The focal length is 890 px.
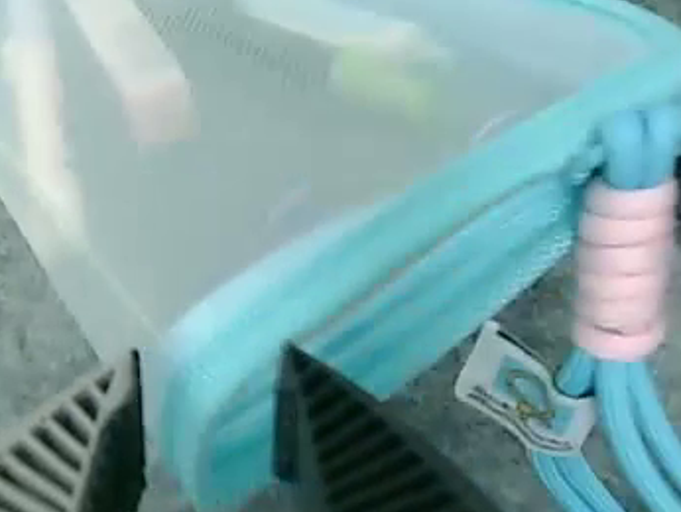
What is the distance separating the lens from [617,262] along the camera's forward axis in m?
0.175

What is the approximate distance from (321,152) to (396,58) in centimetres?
3.4

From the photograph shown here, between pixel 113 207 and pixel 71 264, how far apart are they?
1.6cm

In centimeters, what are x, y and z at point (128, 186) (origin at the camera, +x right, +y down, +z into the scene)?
(-4.9, -1.6, 20.2)

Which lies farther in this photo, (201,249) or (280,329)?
(201,249)

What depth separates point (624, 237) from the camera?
173mm

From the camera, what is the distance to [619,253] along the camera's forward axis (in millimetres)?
174

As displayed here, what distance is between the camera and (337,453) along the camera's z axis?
0.105 metres

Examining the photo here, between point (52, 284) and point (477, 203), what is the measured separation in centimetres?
11.2

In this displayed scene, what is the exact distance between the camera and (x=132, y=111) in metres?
0.215

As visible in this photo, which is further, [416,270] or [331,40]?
[331,40]

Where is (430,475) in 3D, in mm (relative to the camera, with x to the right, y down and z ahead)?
(10, 24, 100)

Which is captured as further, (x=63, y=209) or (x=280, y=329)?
(x=63, y=209)

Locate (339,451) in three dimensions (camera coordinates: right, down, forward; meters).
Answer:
(0.000, 0.023, 0.105)

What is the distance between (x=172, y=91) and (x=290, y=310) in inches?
3.92

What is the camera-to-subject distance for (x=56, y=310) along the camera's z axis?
21.4 cm

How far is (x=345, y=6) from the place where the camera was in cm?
23.4

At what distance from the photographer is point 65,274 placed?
197mm

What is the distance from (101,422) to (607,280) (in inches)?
4.14

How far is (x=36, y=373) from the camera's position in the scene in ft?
0.681

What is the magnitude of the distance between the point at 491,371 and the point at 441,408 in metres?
0.014
